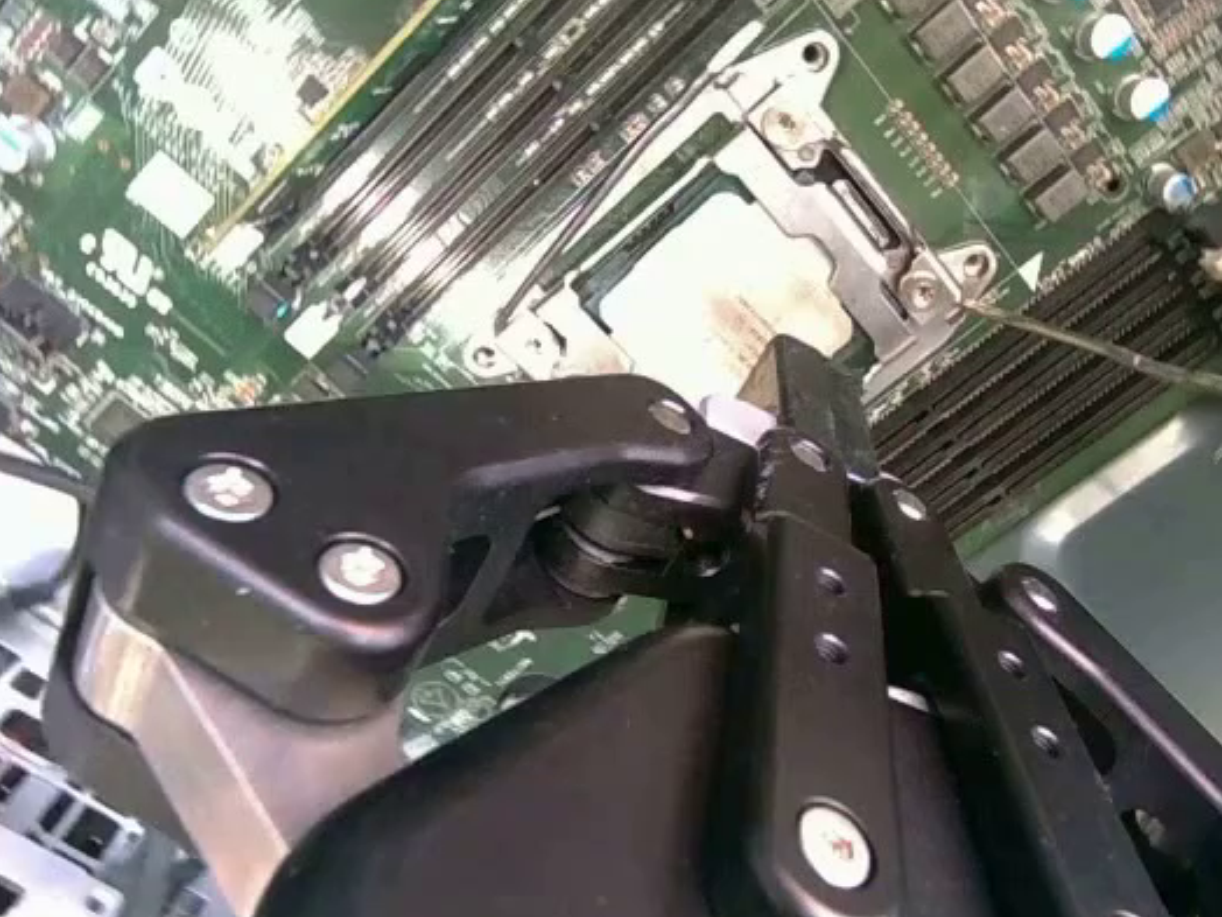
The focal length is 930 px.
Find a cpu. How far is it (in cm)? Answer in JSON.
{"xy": [689, 290], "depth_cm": 19.5}
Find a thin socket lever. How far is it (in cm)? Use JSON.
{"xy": [1111, 351], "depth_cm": 20.9}
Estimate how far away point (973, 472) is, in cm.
22.5
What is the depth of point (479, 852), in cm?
5.8
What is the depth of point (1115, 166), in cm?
19.5
